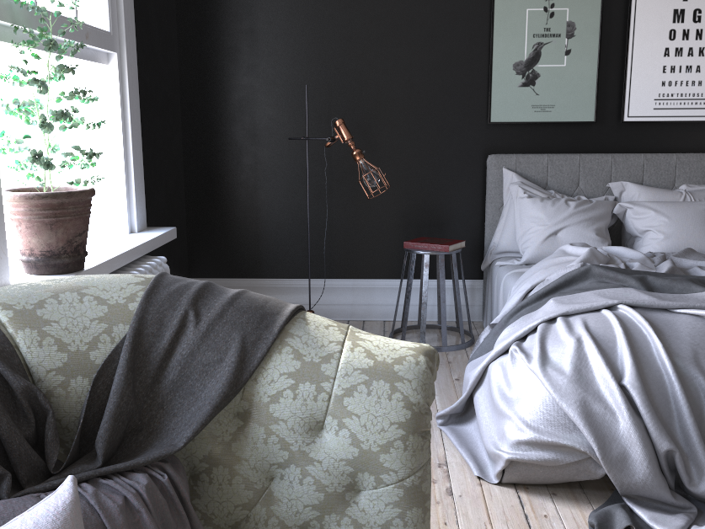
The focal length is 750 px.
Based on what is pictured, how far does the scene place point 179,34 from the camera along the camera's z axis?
561cm

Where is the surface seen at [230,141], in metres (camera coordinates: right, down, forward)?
(-0.94, -0.95, 5.73)

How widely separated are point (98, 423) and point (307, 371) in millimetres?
492

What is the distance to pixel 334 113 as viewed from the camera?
567 cm

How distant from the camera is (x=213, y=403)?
1704 millimetres

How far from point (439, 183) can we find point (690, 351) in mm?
2871

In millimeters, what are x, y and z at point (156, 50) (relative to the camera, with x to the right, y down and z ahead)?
(-1338, -1454, 5104)

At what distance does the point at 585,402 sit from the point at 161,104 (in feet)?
11.7

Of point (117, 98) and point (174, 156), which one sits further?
point (174, 156)

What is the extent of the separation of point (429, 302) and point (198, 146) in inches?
85.4

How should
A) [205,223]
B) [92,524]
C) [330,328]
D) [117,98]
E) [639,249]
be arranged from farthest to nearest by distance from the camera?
[205,223] → [639,249] → [117,98] → [330,328] → [92,524]

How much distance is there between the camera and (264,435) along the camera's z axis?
5.82 feet

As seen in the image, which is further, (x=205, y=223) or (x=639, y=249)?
(x=205, y=223)

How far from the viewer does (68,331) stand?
1661 millimetres

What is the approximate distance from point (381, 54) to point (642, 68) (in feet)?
6.20

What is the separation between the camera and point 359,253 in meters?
5.85

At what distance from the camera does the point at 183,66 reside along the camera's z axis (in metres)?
5.65

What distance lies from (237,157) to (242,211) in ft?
1.37

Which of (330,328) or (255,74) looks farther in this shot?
(255,74)

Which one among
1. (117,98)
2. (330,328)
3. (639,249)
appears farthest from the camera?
(639,249)

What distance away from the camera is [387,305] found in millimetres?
5883

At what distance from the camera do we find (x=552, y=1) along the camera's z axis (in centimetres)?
541

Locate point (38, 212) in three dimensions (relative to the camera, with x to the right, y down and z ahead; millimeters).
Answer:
(-1243, -205, 2947)
